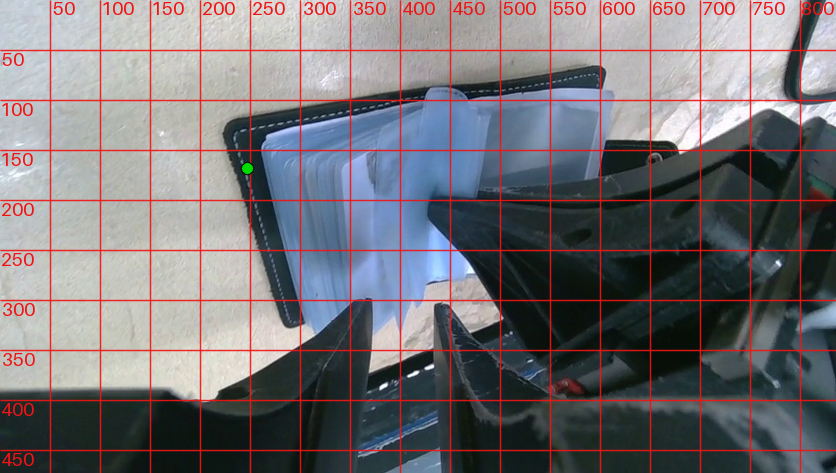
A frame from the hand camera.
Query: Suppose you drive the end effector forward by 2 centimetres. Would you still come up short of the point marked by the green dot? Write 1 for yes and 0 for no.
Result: 1
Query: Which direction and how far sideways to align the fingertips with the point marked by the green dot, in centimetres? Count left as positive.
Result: +5.3
